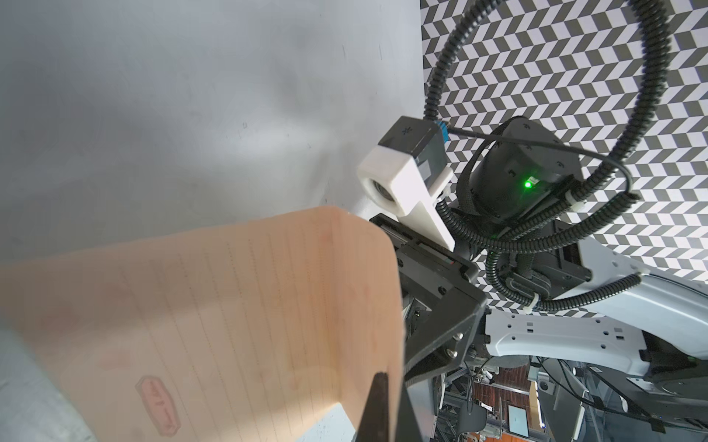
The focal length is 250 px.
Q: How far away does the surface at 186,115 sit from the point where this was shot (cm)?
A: 13.0 centimeters.
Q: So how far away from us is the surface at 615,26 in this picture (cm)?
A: 41.6 centimeters.
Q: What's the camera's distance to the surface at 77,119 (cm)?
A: 9.4 centimeters.
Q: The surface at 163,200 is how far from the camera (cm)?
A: 12.2 centimeters.
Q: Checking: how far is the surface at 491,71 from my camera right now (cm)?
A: 51.1 centimeters.
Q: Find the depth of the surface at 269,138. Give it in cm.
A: 18.2 centimeters.
